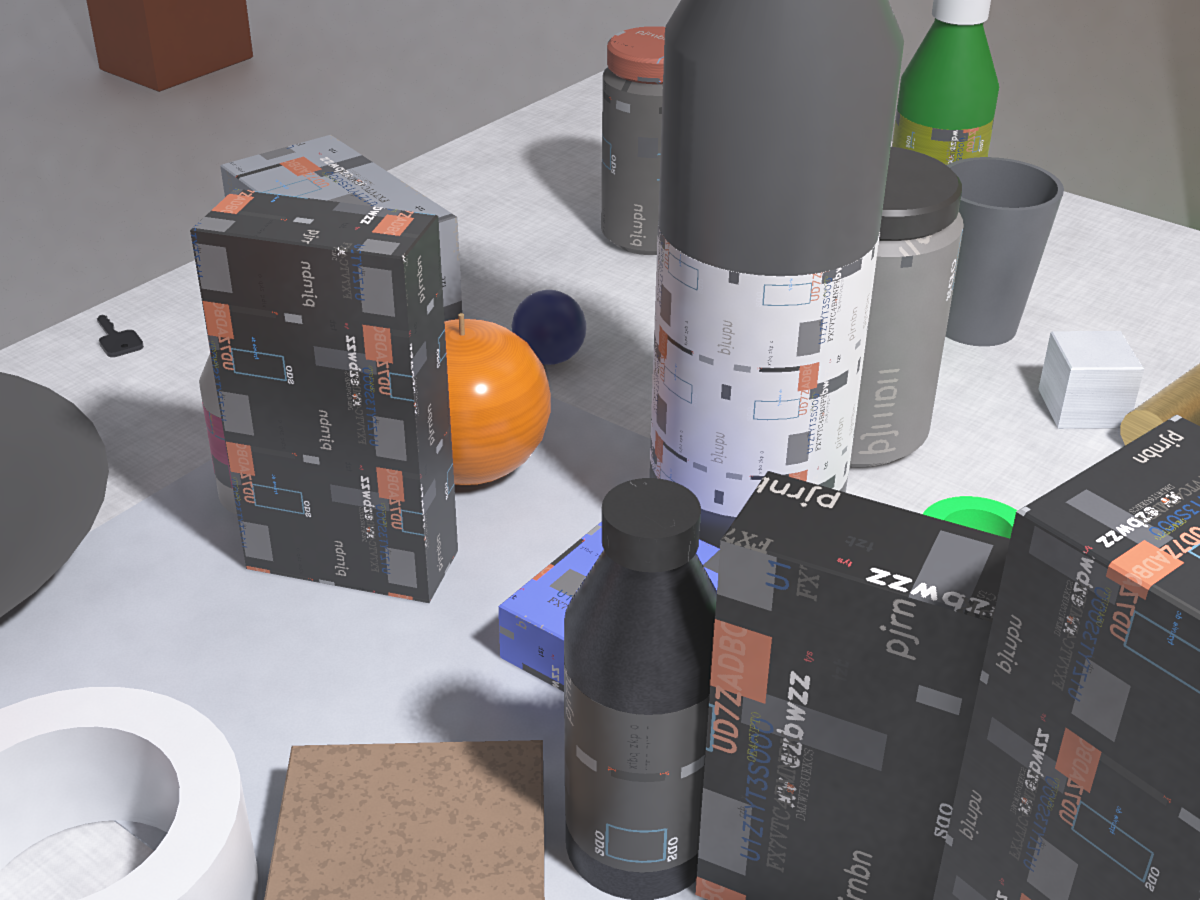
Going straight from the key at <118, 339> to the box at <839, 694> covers 52 centimetres.
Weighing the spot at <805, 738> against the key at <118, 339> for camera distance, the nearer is the spot at <805, 738>.
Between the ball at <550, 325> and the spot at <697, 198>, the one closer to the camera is the spot at <697, 198>.
